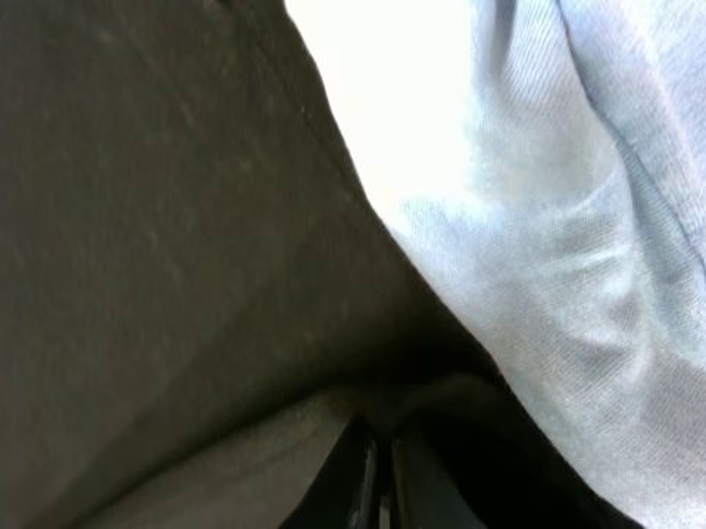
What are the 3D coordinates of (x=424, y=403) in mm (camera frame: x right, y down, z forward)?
(21, 41, 140)

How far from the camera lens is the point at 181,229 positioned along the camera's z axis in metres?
0.146

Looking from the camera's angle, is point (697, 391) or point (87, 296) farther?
point (87, 296)

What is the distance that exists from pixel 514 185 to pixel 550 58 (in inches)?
1.00

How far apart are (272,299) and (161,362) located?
0.184 feet

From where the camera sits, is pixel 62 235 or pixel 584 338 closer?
pixel 584 338

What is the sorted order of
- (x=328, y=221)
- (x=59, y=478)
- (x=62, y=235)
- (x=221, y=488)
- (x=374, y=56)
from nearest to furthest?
1. (x=374, y=56)
2. (x=328, y=221)
3. (x=62, y=235)
4. (x=221, y=488)
5. (x=59, y=478)

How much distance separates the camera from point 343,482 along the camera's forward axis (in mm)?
66

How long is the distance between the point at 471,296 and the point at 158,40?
0.338ft

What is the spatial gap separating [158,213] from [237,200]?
29 mm

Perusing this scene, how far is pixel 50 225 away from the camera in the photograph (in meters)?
0.164

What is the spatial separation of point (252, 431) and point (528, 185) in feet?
0.412

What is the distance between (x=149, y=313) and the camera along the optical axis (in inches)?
6.47

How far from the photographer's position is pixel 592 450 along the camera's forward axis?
11.3cm

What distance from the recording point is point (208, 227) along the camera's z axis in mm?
143

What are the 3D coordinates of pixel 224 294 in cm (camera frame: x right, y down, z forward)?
(-3.9, 0.9, 15.0)

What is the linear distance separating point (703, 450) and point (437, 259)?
8.0cm

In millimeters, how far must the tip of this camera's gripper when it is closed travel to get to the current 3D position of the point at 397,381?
46

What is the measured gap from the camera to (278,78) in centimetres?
11.9

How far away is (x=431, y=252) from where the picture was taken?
4.16 inches

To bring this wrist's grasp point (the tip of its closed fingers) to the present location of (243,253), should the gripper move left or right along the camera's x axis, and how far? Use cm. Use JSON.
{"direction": "left", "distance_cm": 3.8}

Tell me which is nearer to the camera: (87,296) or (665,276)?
(665,276)

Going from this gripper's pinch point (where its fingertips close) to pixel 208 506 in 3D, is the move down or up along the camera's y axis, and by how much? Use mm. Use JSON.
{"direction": "down", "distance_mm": 62}

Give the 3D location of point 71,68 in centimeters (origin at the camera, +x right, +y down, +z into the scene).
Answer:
(-7.9, -5.5, 13.8)

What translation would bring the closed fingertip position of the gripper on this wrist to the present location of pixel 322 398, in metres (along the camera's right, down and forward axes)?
(-0.015, 0.008, 0.058)

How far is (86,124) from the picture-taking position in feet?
0.472

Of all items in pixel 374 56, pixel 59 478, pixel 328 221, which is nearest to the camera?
pixel 374 56
